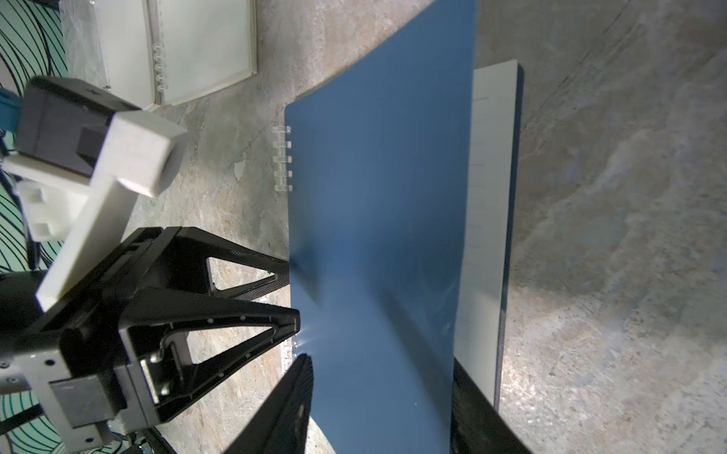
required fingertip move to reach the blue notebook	right by 0.005 m, up by 0.067 m and forward by 0.072 m
